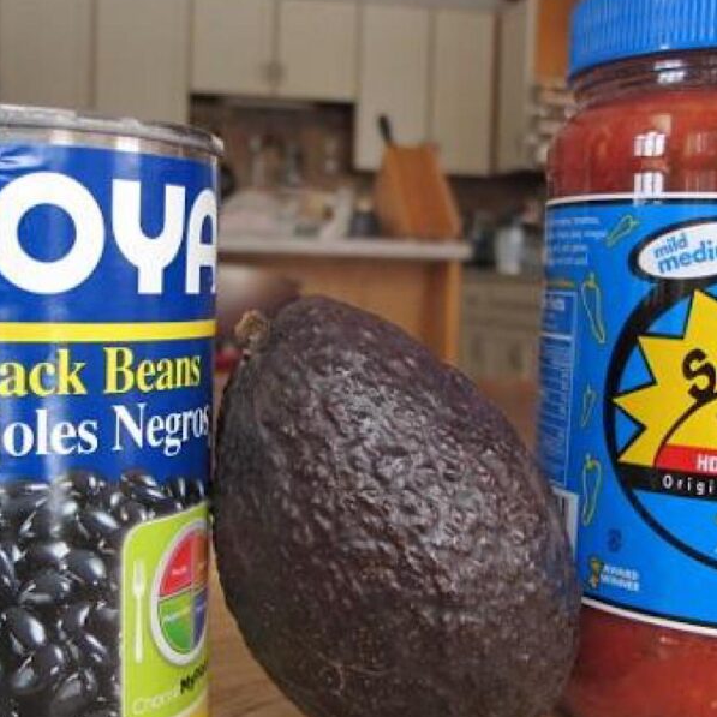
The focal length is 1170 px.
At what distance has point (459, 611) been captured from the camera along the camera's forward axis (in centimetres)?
38

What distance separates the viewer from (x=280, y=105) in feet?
17.4

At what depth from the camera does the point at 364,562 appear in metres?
0.37

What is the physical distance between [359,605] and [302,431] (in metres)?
0.06

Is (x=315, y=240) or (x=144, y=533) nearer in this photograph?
(x=144, y=533)

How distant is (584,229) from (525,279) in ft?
13.1

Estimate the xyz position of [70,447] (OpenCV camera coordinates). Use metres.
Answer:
(-0.09, 0.03, 0.36)

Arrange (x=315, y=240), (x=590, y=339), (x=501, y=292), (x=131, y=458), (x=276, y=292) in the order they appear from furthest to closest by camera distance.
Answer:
(x=501, y=292) > (x=315, y=240) > (x=276, y=292) > (x=590, y=339) > (x=131, y=458)

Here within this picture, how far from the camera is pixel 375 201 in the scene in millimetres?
3351

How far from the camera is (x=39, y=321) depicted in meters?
0.35

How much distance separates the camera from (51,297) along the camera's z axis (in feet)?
1.14

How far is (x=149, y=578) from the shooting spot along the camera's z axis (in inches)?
14.9

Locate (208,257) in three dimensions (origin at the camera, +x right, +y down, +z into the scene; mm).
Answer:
(-51, -34, 397)

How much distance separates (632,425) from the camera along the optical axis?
0.42 meters

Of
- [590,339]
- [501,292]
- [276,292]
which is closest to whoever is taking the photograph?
[590,339]

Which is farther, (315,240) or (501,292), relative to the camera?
(501,292)

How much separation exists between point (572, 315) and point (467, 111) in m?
4.82

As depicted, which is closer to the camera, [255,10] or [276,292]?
[276,292]

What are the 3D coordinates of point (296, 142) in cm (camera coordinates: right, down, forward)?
(-28, -99, 538)

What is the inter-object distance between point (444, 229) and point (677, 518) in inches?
97.5

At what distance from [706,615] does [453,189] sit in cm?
511

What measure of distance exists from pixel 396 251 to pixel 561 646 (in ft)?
7.75

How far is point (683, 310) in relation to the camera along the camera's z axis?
41 cm
